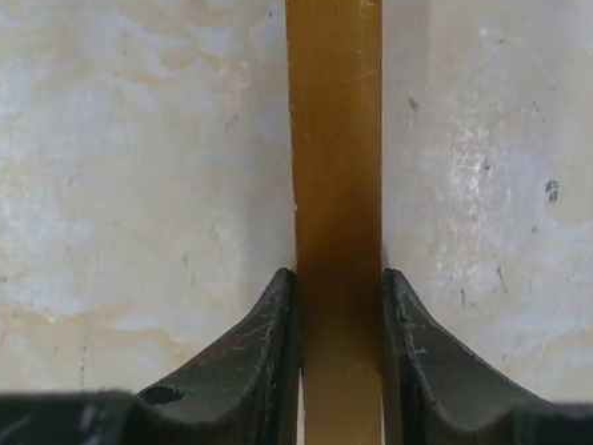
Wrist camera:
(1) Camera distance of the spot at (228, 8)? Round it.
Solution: roughly 14 centimetres
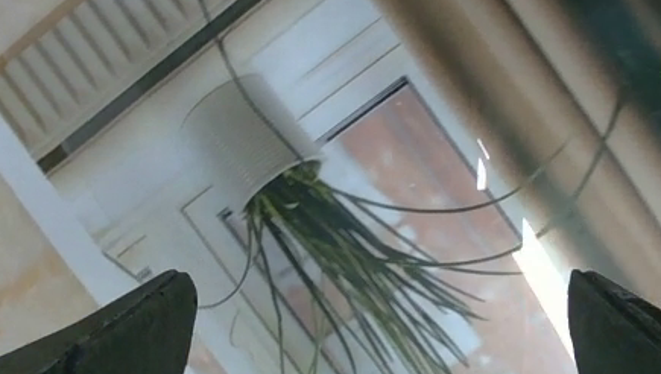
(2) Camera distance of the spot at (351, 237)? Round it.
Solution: roughly 28 centimetres
